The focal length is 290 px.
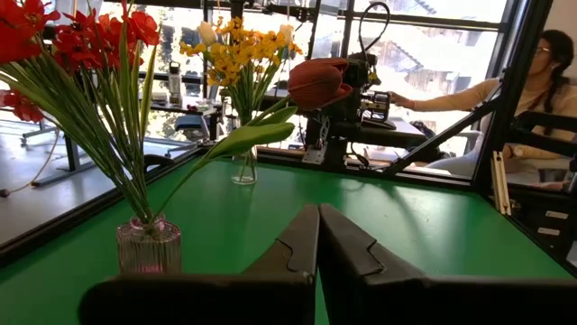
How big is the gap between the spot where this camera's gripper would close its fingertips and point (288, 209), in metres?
0.427

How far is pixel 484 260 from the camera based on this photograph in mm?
435

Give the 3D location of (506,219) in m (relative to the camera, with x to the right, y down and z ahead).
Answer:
(0.430, 0.109, 0.579)

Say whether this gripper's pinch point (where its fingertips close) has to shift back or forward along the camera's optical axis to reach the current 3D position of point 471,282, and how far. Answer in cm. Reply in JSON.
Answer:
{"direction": "back", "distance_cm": 7.4}

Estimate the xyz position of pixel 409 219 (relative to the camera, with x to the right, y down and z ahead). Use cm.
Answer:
(22.1, 10.1, 54.2)

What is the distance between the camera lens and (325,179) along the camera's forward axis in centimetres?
69.9

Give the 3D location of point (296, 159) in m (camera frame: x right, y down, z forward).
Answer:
(0.013, -0.017, 0.794)

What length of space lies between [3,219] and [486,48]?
4402 mm

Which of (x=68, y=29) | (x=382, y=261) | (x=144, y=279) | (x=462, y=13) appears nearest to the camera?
(x=144, y=279)

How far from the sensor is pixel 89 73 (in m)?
0.265

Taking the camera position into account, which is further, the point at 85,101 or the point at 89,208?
the point at 89,208

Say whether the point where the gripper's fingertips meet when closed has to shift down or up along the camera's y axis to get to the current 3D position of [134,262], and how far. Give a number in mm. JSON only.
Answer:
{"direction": "down", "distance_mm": 77}

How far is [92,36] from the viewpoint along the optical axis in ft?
0.851

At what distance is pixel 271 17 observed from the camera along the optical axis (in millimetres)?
1270

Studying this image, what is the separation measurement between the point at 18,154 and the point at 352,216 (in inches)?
148.44

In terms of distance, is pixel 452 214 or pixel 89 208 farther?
pixel 452 214

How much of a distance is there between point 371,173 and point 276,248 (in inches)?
27.79

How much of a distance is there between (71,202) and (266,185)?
2.259m

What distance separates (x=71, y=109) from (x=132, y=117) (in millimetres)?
48

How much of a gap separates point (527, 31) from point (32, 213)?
2.735 m

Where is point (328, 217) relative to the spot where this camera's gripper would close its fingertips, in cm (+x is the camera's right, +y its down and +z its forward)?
(0.1, -0.3, -2.1)

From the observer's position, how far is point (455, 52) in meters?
3.133

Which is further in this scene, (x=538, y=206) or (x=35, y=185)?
(x=35, y=185)

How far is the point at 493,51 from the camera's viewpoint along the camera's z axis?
3.016m

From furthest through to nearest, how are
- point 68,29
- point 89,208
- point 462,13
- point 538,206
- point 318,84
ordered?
point 462,13 → point 538,206 → point 89,208 → point 68,29 → point 318,84

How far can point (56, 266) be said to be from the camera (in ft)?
1.111

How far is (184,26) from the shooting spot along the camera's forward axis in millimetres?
3304
